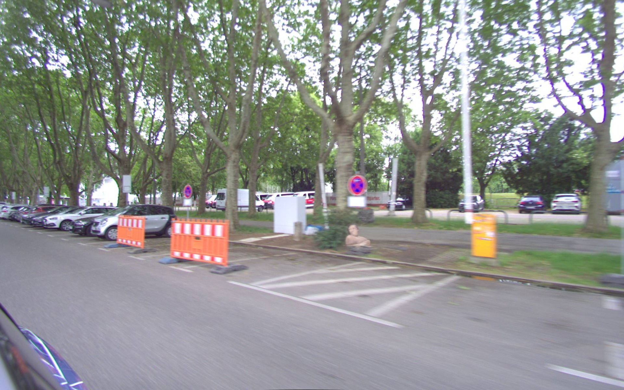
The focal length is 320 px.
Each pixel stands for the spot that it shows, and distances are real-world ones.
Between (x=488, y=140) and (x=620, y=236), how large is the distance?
68.8 feet

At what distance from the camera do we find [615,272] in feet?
22.6

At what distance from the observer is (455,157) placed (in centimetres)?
3507

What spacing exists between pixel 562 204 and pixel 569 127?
27.5ft

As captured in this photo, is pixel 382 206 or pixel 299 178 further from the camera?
pixel 299 178

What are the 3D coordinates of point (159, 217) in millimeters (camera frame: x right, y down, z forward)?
(-6830, 1071, 14980)

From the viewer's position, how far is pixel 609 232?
1194 cm

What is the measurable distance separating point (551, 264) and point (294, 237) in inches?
350

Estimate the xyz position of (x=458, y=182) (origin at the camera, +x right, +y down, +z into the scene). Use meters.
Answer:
(16.51, -1.16, 35.41)

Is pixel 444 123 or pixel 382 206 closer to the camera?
pixel 382 206

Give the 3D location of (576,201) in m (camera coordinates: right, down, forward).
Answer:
(20.30, 0.53, 24.46)

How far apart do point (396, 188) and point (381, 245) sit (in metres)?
2.03

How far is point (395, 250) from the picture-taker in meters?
10.5

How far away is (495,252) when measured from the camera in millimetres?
8061

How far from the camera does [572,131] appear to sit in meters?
28.6

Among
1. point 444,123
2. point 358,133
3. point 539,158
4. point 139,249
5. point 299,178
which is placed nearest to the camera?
point 139,249

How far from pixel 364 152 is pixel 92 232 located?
107ft

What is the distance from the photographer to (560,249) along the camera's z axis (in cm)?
904

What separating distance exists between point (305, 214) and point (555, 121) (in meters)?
27.6

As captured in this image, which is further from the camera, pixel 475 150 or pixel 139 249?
pixel 475 150

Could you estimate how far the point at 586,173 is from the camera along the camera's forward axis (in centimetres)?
2783

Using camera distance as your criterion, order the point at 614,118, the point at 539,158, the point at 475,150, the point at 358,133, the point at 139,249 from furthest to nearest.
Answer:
1. the point at 358,133
2. the point at 475,150
3. the point at 539,158
4. the point at 614,118
5. the point at 139,249

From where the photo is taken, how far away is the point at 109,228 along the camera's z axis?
1358cm
